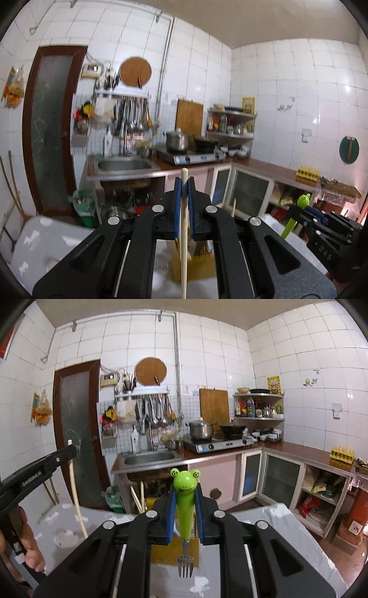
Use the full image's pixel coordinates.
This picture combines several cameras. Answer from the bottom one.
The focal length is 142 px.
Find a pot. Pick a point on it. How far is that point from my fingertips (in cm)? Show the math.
Where the fingertips would meet: pixel (185, 489), depth: about 12.9 cm
Pot: pixel (201, 428), depth: about 132.4 cm
Forward = object depth - fingertip depth = 132.4 - 12.9 = 119.5 cm
Right of the fingertips: about 15.7 cm
Down from the fingertips: about -23.7 cm
Total distance = sqrt(forward^2 + right^2 + down^2) = sqrt(119.5^2 + 15.7^2 + (-23.7)^2) = 122.8 cm
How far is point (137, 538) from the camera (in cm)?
5.8
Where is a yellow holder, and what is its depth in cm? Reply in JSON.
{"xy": [170, 552], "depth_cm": 25.8}
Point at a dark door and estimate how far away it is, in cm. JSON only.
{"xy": [73, 427], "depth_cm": 124.1}
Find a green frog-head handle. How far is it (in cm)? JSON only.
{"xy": [184, 499], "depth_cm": 11.0}
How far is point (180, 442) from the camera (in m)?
1.572
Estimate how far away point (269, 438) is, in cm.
158.7
